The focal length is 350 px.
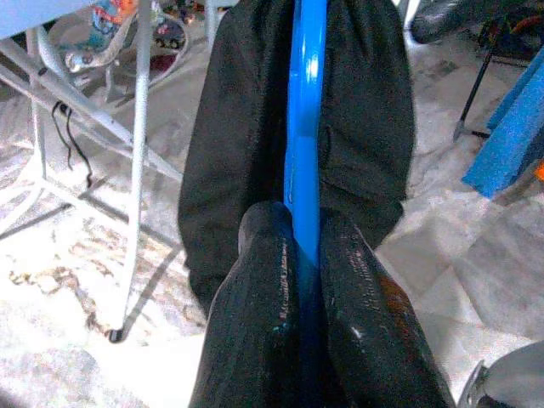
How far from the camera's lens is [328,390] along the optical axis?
0.210ft

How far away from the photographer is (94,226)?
1010mm

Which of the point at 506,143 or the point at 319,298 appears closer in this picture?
the point at 319,298

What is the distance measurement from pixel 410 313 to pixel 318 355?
1.9cm

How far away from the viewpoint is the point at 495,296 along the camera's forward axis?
2.830 feet

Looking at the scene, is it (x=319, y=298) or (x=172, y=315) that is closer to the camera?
(x=319, y=298)

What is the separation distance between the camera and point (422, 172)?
1.16 m

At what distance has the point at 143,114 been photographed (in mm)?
704

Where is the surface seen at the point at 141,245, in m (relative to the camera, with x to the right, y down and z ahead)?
(-0.369, 0.119, 0.960)

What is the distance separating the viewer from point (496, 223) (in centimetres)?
101.5

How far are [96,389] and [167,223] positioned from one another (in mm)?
443

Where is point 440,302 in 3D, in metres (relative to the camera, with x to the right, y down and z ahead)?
(0.407, 0.246, 0.852)

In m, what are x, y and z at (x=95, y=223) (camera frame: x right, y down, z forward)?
(-0.526, 0.061, 1.016)

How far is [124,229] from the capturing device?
86.6 centimetres

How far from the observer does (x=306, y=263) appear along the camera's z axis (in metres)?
0.07

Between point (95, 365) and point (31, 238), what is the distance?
460 mm

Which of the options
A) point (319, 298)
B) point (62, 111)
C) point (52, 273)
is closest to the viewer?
point (319, 298)

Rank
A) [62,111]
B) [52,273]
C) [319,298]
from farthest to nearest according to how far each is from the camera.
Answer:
[52,273] > [62,111] > [319,298]

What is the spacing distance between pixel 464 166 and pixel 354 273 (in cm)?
129.9

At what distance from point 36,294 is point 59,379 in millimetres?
241

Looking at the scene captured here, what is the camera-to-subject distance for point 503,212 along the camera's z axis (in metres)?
1.05

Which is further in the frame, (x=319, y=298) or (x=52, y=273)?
(x=52, y=273)

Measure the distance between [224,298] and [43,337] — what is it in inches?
37.37
